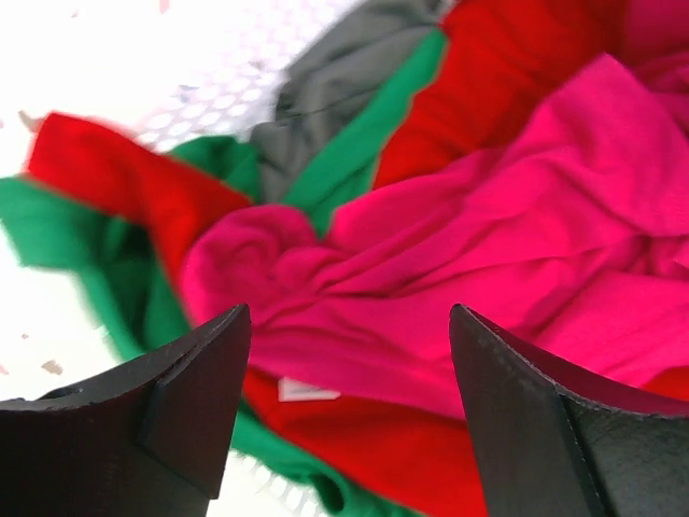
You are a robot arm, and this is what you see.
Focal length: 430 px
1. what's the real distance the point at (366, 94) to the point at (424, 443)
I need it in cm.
16.4 centimetres
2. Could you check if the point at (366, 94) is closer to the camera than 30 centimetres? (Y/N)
Y
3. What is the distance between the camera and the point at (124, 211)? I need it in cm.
Its depth is about 15.8 centimetres.
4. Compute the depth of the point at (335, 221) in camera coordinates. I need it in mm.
Roughly 203 millimetres.
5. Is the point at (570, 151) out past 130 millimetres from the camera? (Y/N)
Y
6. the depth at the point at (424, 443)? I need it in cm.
I'd say 18.7 centimetres.
